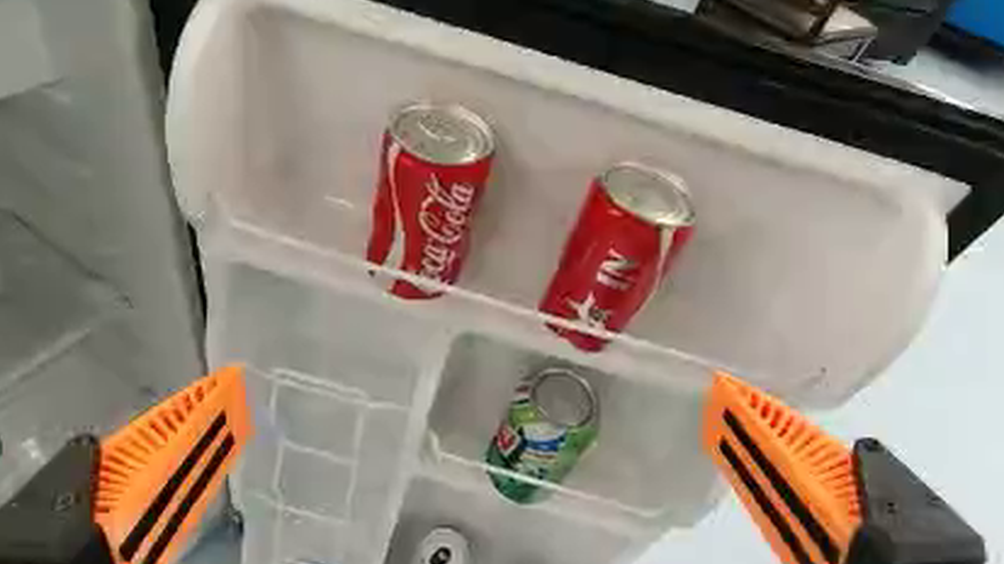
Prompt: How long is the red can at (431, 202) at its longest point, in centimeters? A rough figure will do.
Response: Approx. 11 cm.

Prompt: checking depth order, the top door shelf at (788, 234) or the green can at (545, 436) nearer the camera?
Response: The top door shelf.

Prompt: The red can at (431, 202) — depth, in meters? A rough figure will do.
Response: Approx. 0.29 m.

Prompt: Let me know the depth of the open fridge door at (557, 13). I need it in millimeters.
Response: Approx. 279 mm.

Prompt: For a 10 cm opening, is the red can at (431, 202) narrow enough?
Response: Yes.

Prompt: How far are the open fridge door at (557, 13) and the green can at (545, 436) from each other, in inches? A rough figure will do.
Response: Approx. 11 in.

